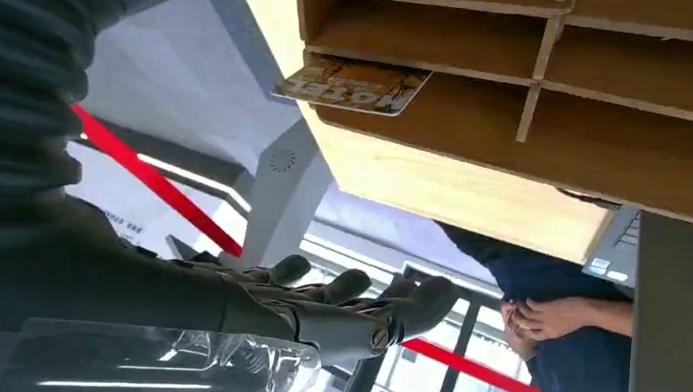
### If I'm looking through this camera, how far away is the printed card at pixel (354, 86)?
15.7 cm

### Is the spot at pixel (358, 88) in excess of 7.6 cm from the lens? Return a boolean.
true

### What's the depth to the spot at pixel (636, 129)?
15.7 cm

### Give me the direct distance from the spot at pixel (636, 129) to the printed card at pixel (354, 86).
11.8 cm

